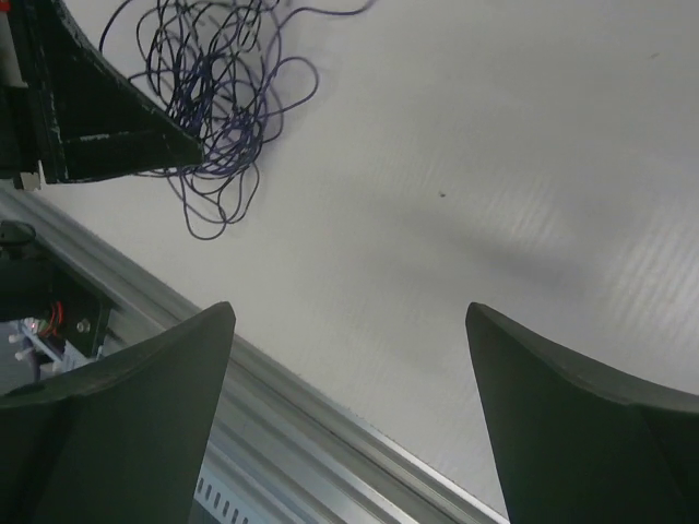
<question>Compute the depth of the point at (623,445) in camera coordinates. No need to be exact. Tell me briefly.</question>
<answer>That's 0.06m.</answer>
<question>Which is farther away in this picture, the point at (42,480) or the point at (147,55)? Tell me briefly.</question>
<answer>Probably the point at (147,55).</answer>
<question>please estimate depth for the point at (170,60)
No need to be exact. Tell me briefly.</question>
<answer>0.34m, roughly.</answer>
